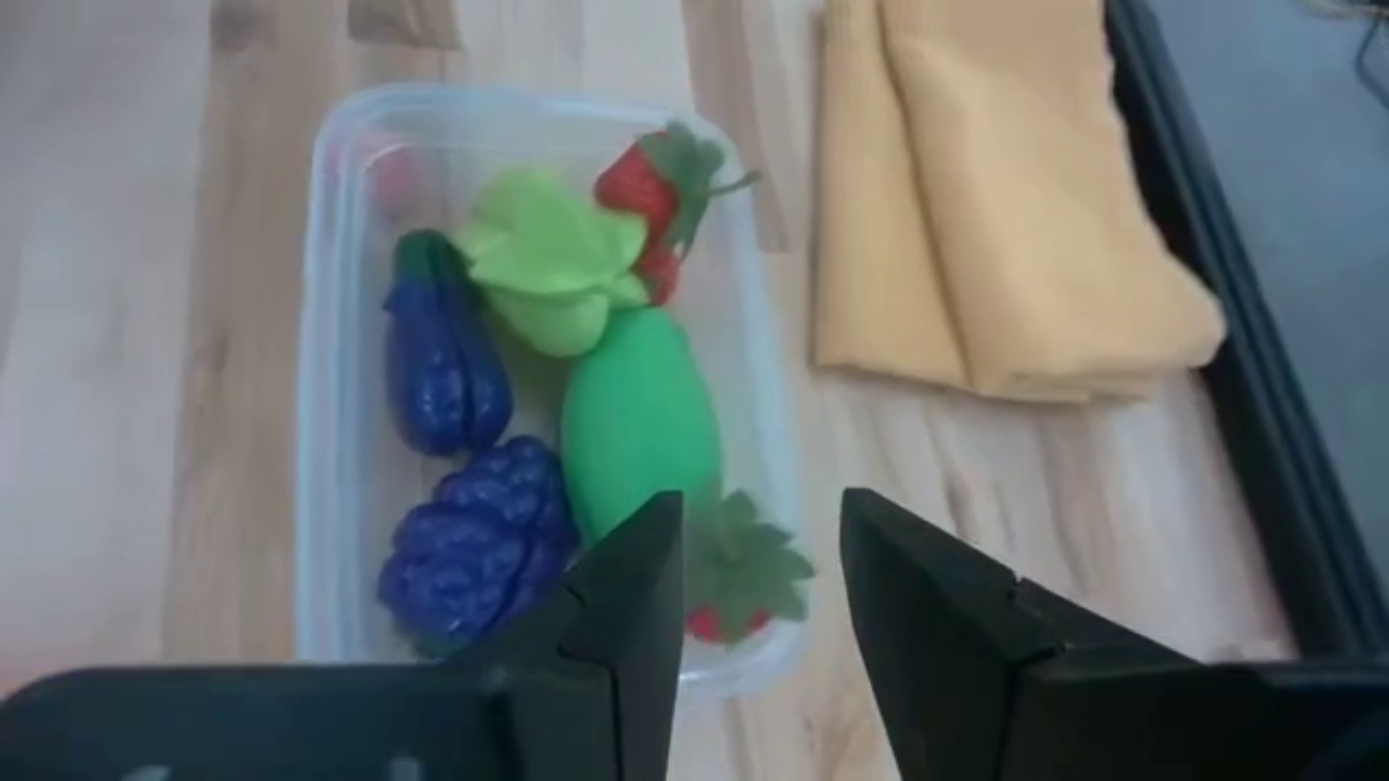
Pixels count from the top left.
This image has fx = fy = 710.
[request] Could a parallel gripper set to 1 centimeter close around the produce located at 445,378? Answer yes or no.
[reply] No.
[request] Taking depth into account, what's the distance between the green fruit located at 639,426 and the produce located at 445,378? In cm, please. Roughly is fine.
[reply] 5 centimeters.
